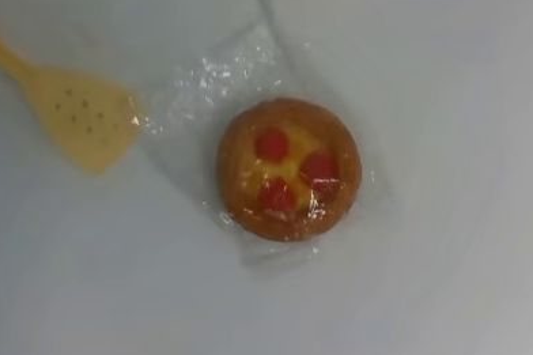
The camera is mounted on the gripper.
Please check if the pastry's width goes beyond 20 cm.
No
